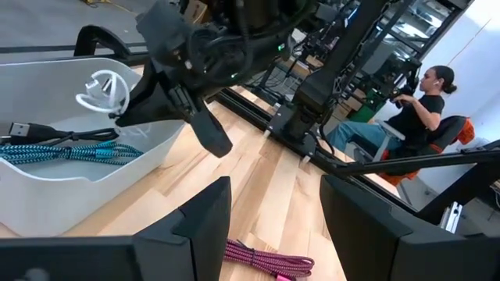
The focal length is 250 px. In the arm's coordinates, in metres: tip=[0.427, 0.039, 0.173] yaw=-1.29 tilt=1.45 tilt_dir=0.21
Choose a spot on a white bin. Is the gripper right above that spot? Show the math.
White bin: at (55, 191)
Where the gripper would land: below the image
Gap right in the image ~ -0.109 m
Gap up in the image ~ 0.053 m
Image right, in the arm's axes = (cos(yaw), sin(yaw)) = (cos(-1.29), sin(-1.29)) = (0.277, -0.961)
Image up, in the arm's axes = (-sin(yaw), cos(yaw)) = (0.961, 0.277)
Move = gap right * image right + gap up * image up = -0.109 * (0.277, -0.961) + 0.053 * (0.961, 0.277) = (0.021, 0.119) m
Target = tip + move = (0.427, 0.039) + (0.021, 0.119) = (0.448, 0.158) m
Distance to move = sqrt(0.021**2 + 0.119**2) = 0.121 m
Lined up (within 0.02 m)? 0.121 >= 0.02, so no
